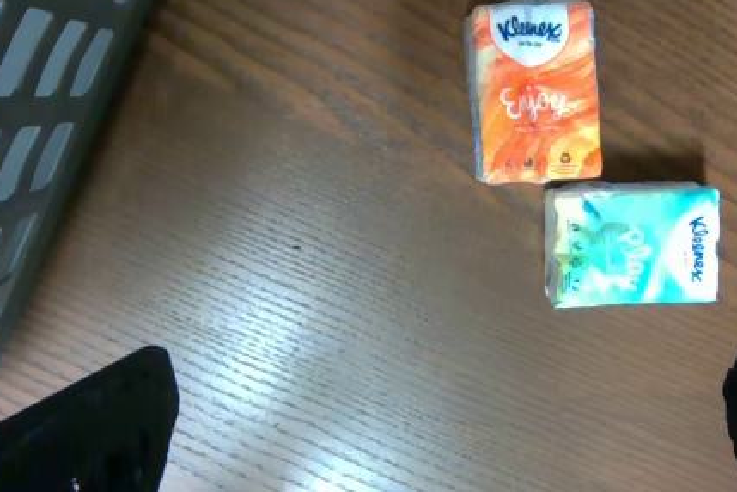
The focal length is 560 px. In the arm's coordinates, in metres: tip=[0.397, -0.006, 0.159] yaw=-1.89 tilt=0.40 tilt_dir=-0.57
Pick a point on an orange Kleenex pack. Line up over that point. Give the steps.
Orange Kleenex pack: at (531, 33)
Going straight down, the gripper lands at: (405, 232)
Offset right in the picture ≈ 0.050 m
Offset up in the picture ≈ 0.087 m
Picture right, in the arm's axes = (cos(yaw), sin(yaw)) = (cos(-1.89), sin(-1.89)) = (-0.314, -0.949)
Picture up, in the arm's axes = (-sin(yaw), cos(yaw)) = (0.949, -0.314)
Move = offset right * picture right + offset up * picture up = 0.050 * (-0.314, -0.949) + 0.087 * (0.949, -0.314) = (0.067, -0.075) m
Goal = tip + move = (0.397, -0.006) + (0.067, -0.075) = (0.464, -0.081) m
Length of the move = sqrt(0.067^2 + (-0.075)^2) = 0.101 m
Already lined up (within 0.02 m)? 0.101 >= 0.02, so no
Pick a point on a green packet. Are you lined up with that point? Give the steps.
Green packet: at (631, 233)
Going straight down, the gripper lands at: (405, 232)
Offset right in the picture ≈ 0.094 m
Offset up in the picture ≈ 0.005 m
Picture right, in the arm's axes = (cos(yaw), sin(yaw)) = (cos(-1.89), sin(-1.89)) = (-0.314, -0.949)
Picture up, in the arm's axes = (-sin(yaw), cos(yaw)) = (0.949, -0.314)
Move = offset right * picture right + offset up * picture up = 0.094 * (-0.314, -0.949) + 0.005 * (0.949, -0.314) = (-0.025, -0.091) m
Goal = tip + move = (0.397, -0.006) + (-0.025, -0.091) = (0.372, -0.097) m
Length of the move = sqrt((-0.025)^2 + (-0.091)^2) = 0.094 m
Lined up (within 0.02 m)? 0.094 >= 0.02, so no
